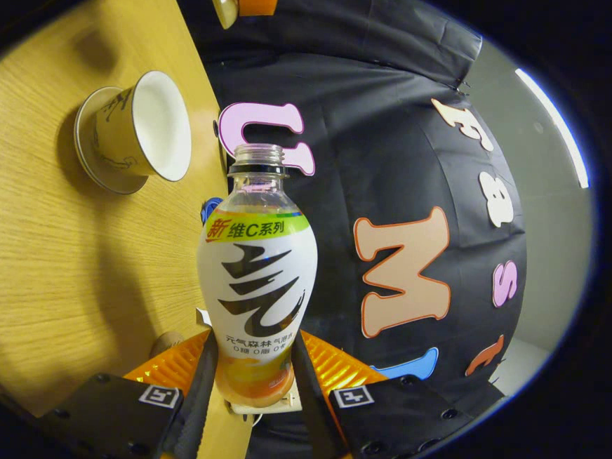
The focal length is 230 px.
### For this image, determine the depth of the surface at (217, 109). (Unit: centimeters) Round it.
It's roughly 58 cm from the lens.

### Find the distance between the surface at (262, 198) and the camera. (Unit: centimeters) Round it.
The depth is 10 cm.

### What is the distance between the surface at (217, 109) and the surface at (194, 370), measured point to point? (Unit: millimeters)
Around 752 mm, point to point.

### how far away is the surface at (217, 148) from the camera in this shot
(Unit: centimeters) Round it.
Maybe 51 cm.

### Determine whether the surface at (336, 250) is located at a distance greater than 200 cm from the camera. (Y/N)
N

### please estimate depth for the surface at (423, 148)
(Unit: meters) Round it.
Roughly 0.66 m from the viewpoint.

